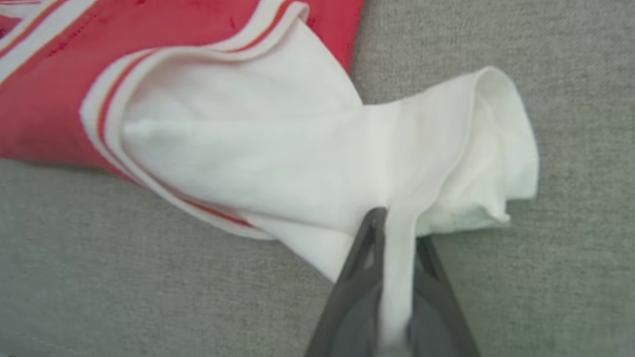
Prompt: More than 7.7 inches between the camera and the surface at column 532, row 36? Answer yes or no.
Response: no

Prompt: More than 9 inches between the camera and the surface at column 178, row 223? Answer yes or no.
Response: no

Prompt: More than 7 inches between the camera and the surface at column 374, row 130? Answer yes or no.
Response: no

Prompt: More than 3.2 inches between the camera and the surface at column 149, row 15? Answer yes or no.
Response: yes

